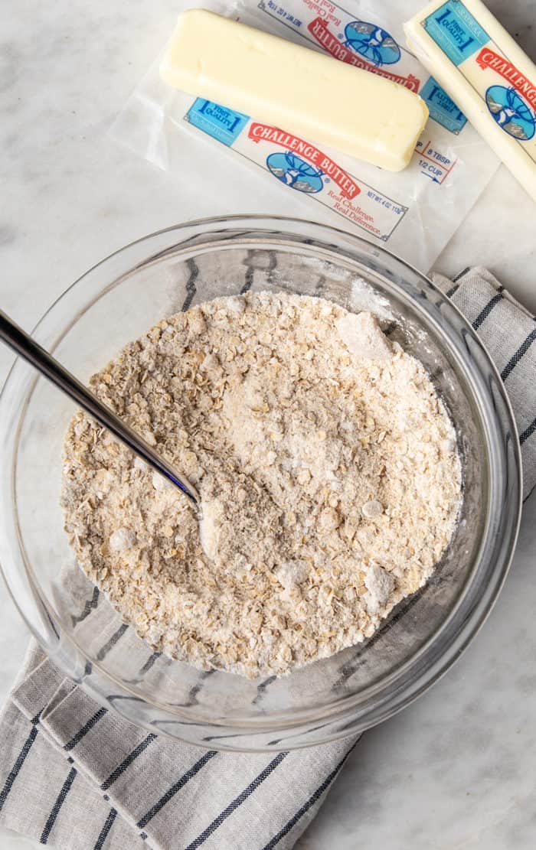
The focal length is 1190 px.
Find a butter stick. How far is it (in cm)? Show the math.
Location: (295, 89)
Edge pixels: (170, 43), (418, 137)
Size in pixels = √((418 - 170)² + (137 - 43)²) = 265 px
Real size ≈ 11.9 cm
Depth = focal length × real size / size in pixels = 1190 × 11.9 / 265 = 53.4 cm
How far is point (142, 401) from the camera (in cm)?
49.9
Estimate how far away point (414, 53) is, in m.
0.552
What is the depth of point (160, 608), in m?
0.494
